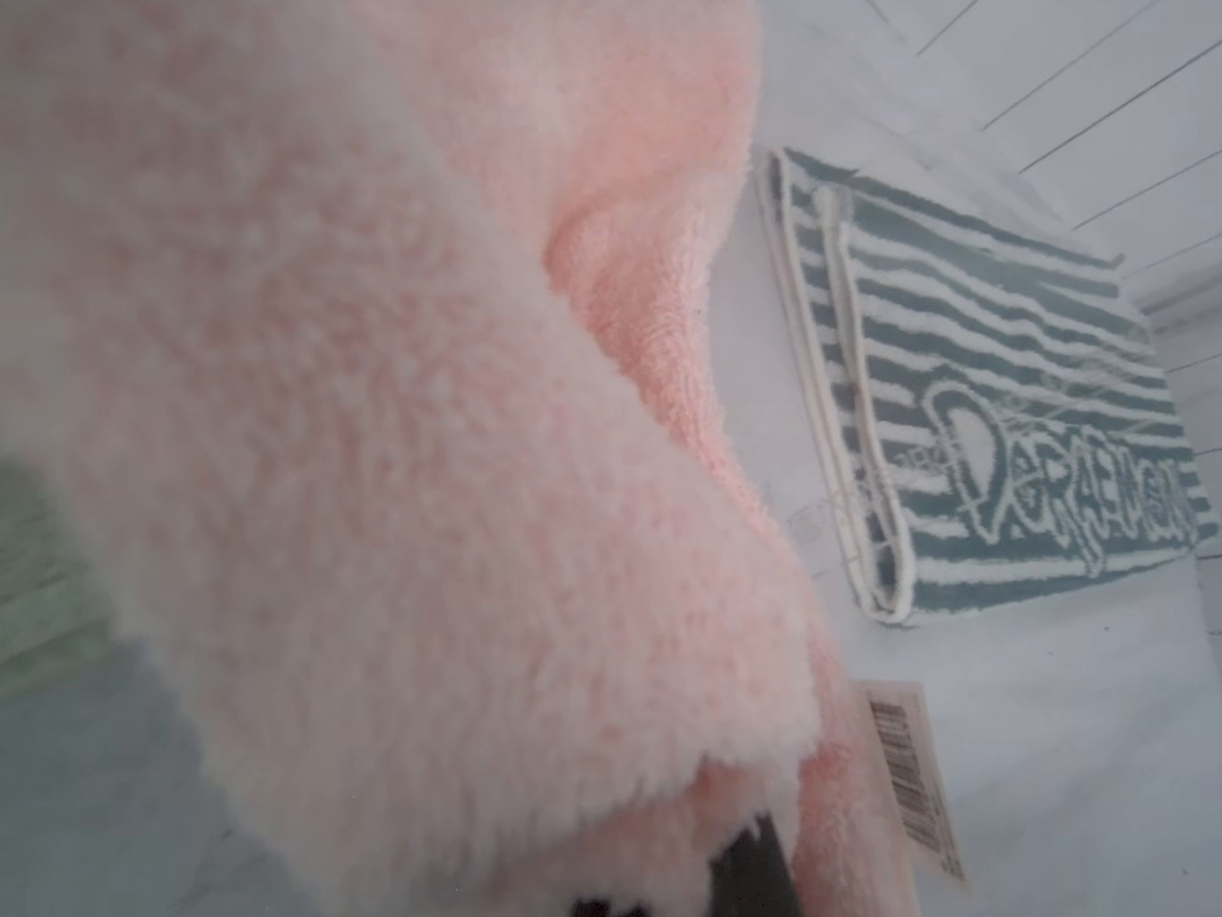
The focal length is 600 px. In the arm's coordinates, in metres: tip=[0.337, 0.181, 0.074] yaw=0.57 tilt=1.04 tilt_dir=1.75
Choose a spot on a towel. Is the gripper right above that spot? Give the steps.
Towel: pixel (1006, 454)
Going straight down, the gripper lands at: (560, 760)
Error right in the image: about 0.194 m
Error up in the image: about 0.114 m
Image right, in the arm's axes = (cos(yaw), sin(yaw)) = (cos(0.57), sin(0.57)) = (0.842, 0.540)
Image up, in the arm's axes = (-sin(yaw), cos(yaw)) = (-0.540, 0.842)
Move = error right * image right + error up * image up = 0.194 * (0.842, 0.540) + 0.114 * (-0.540, 0.842) = (0.102, 0.201) m
Target = tip + move = (0.337, 0.181) + (0.102, 0.201) = (0.439, 0.382) m
Length of the move = sqrt(0.102^2 + 0.201^2) = 0.225 m
Lined up (within 0.02 m)? 0.225 >= 0.02, so no
